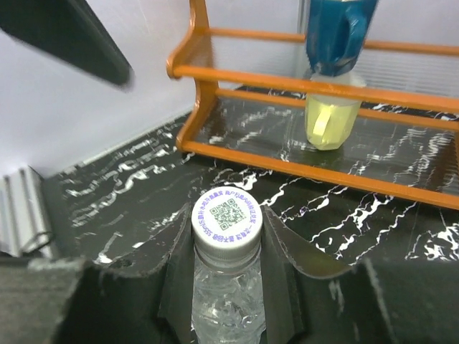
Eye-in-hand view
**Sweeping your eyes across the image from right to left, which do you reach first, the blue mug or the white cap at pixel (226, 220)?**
The blue mug

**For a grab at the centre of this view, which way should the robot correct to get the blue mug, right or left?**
Right

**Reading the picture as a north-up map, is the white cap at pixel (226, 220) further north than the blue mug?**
No

